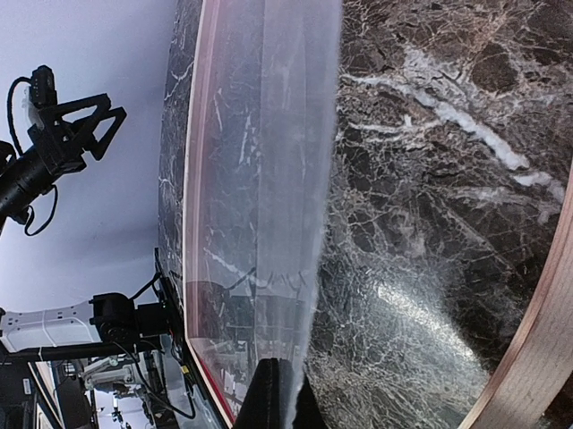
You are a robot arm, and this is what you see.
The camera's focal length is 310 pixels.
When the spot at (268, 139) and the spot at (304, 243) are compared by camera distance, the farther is the spot at (268, 139).
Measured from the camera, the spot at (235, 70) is ten inches away.
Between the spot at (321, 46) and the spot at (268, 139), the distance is three inches.
